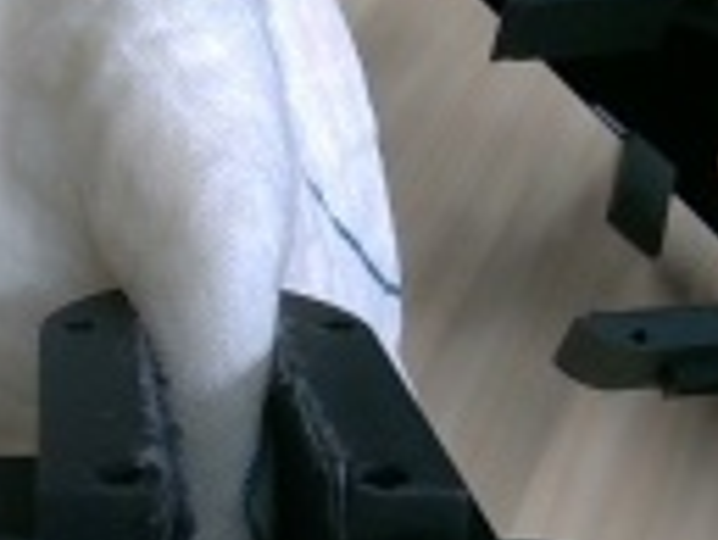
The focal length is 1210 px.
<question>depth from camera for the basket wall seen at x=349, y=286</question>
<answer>not in this picture</answer>
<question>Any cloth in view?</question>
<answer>yes</answer>
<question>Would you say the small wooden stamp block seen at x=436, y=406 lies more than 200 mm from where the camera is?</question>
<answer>can't see any small wooden stamp block</answer>
